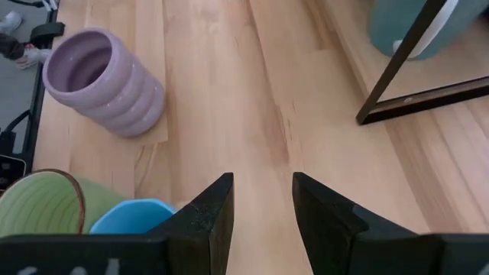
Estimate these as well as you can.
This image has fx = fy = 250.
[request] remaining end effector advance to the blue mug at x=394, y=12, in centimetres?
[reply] 14.5 centimetres.
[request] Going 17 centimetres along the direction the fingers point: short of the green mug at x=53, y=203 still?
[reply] No.
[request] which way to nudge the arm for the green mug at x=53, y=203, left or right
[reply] Left.
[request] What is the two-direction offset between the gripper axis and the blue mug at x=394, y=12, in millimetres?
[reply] 122 millimetres to the right and 84 millimetres up.
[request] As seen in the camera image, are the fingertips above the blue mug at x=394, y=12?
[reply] No.
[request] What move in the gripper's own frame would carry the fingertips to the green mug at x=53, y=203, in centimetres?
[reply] 18.8 centimetres to the left, 8.1 centimetres down and 9.8 centimetres forward.
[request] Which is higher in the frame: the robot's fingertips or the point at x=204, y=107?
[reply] The point at x=204, y=107.
